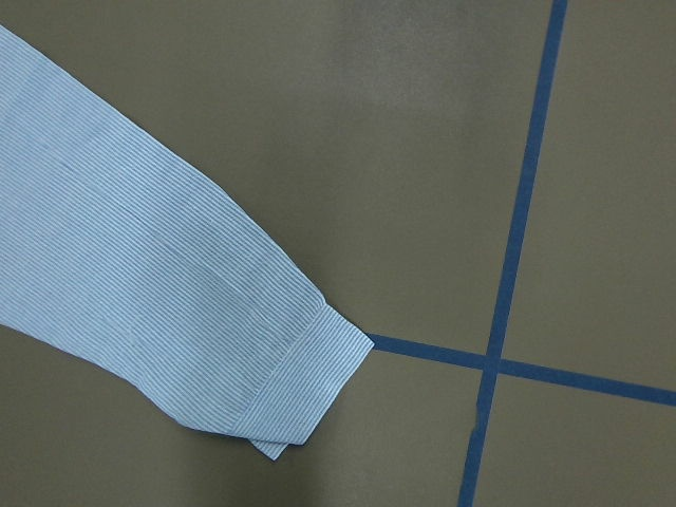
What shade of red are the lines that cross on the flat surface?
They're dark blue, not red
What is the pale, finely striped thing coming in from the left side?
Fabric, like a shirt sleeve
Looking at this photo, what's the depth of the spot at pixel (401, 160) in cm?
32.9 cm.
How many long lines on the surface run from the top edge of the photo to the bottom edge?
There is one line running from top to bottom.
